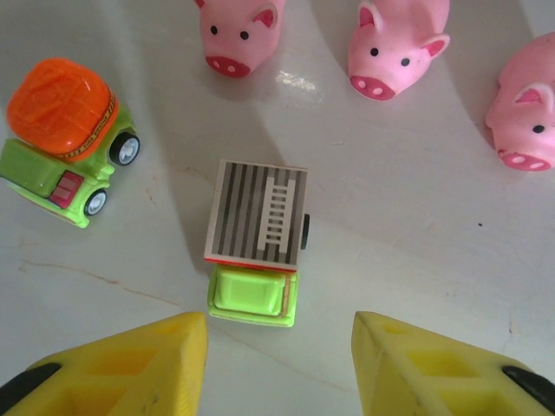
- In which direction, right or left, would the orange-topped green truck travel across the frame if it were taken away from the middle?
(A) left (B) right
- A
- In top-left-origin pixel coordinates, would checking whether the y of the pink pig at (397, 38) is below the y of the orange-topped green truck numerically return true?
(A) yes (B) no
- A
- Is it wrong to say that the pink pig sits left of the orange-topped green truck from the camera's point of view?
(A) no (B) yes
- B
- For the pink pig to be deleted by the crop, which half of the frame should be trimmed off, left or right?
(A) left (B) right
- B
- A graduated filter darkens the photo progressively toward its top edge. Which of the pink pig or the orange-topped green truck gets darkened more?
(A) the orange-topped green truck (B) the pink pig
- B
